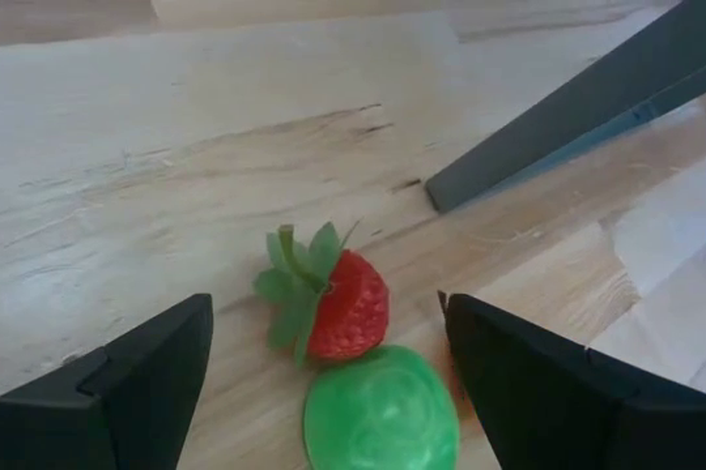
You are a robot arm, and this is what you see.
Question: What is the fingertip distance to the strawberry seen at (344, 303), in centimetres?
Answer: 0.5 cm.

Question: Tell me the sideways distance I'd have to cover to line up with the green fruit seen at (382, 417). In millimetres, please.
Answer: Right by 12 mm.

